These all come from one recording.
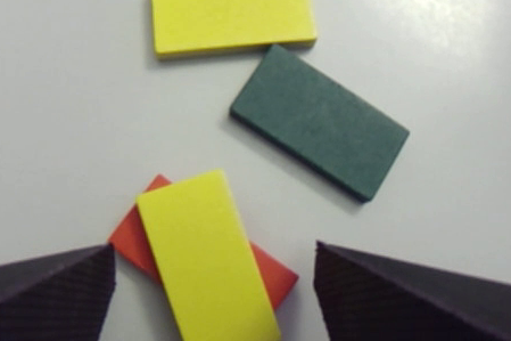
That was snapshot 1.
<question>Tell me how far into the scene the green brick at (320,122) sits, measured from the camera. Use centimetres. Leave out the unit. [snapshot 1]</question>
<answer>12.5</answer>
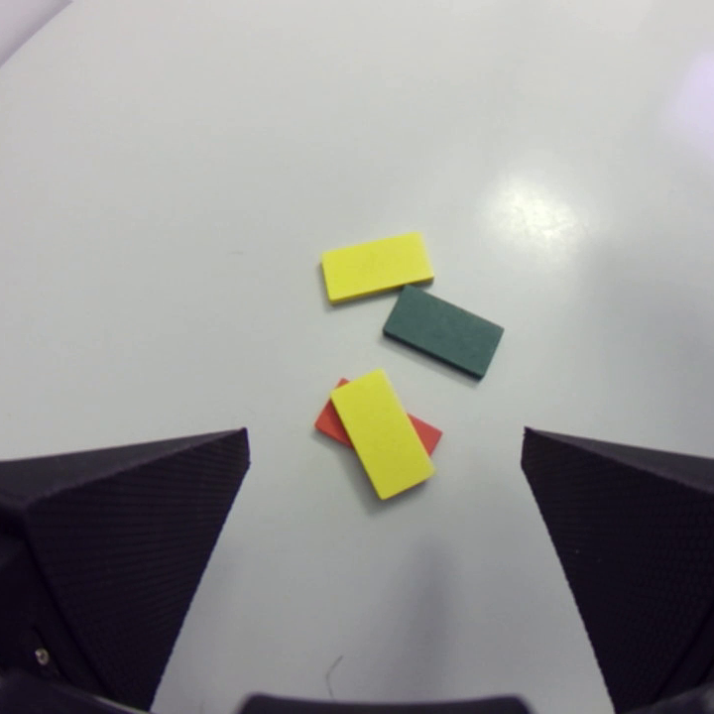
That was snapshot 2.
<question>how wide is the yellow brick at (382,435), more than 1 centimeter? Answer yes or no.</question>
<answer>Yes.</answer>
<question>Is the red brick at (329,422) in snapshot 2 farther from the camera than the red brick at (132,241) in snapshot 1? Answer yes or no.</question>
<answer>Yes.</answer>
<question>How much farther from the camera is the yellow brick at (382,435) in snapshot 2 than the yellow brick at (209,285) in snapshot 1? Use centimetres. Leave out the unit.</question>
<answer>4.1</answer>
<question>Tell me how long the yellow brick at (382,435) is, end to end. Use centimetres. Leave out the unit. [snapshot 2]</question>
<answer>4.2</answer>
